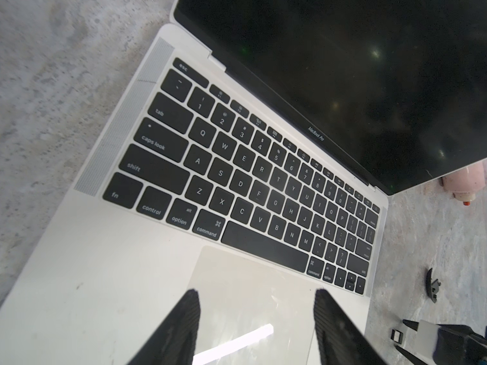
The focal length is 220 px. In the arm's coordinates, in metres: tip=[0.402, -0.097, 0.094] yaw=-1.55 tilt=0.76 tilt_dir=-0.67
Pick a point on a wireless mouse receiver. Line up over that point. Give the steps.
Wireless mouse receiver: pixel (396, 336)
Spot straight below the gripper: (206, 257)
Gap right in the image ≈ 0.260 m
Gap up in the image ≈ -0.132 m
Image right, in the arm's axes = (cos(yaw), sin(yaw)) = (cos(-1.55), sin(-1.55)) = (0.021, -1.000)
Image up, in the arm's axes = (-sin(yaw), cos(yaw)) = (1.000, 0.021)
Move = gap right · image right + gap up · image up = 0.260 · (0.021, -1.000) + (-0.132) · (1.000, 0.021) = (-0.127, -0.263) m
Goal = tip + move = (0.402, -0.097) + (-0.127, -0.263) = (0.275, -0.360) m
Distance to move = √((-0.127)² + (-0.263)²) = 0.292 m
Lined up to begin with (within 0.02 m)? 0.292 ≥ 0.02, so no
